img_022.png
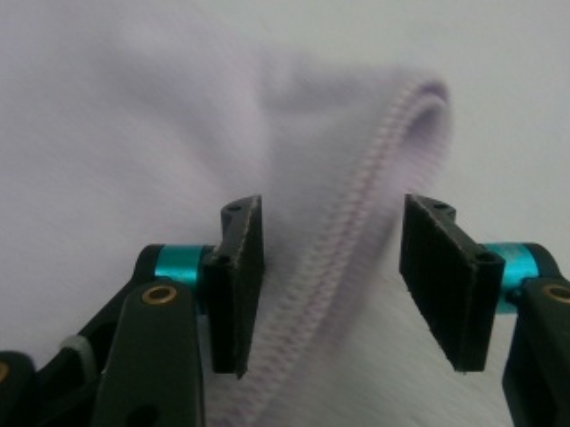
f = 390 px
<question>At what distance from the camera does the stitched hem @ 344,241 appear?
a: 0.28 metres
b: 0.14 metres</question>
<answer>b</answer>
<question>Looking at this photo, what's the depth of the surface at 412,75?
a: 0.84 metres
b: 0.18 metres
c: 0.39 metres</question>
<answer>b</answer>
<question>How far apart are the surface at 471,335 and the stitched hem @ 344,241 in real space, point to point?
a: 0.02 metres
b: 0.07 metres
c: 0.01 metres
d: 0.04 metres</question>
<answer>b</answer>
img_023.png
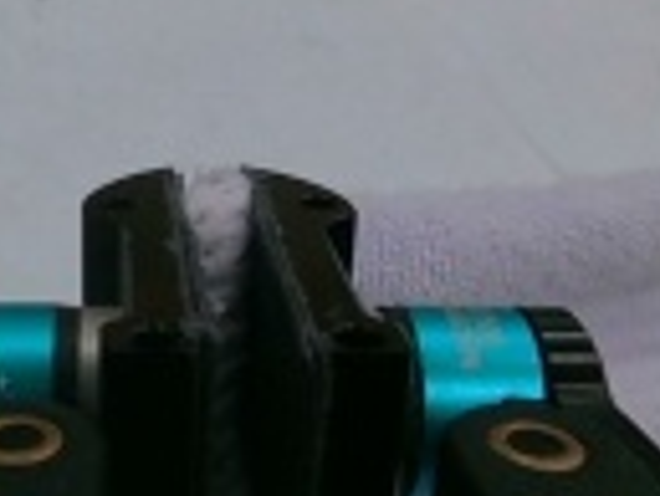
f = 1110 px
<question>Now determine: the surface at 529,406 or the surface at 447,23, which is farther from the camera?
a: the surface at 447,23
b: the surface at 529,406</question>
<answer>a</answer>
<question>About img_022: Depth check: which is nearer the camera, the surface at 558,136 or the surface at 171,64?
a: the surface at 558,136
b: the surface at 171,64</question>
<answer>a</answer>
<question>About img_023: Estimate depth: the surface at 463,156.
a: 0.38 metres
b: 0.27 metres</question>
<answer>b</answer>
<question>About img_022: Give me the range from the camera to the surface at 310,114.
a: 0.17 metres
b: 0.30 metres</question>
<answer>a</answer>
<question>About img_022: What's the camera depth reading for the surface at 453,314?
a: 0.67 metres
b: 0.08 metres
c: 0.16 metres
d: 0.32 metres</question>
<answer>b</answer>
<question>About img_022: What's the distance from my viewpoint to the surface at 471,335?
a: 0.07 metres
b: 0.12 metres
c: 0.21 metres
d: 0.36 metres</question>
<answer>a</answer>
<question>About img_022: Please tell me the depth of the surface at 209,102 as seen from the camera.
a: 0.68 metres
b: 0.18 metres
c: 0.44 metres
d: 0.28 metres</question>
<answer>b</answer>
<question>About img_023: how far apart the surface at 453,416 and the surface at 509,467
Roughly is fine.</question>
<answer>0.01 metres.</answer>
